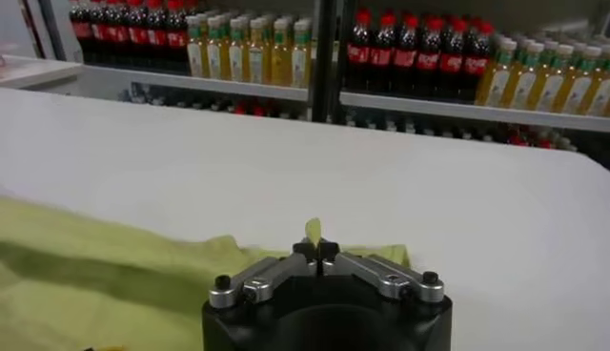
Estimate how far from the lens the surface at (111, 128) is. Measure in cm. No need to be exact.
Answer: 51 cm
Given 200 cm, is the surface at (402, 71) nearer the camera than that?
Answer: yes
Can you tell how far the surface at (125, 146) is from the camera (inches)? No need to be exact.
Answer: 18 in
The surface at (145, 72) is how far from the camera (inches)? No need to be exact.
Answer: 43 in
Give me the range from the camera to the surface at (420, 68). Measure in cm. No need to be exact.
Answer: 97 cm
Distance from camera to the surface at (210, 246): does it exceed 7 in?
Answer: yes
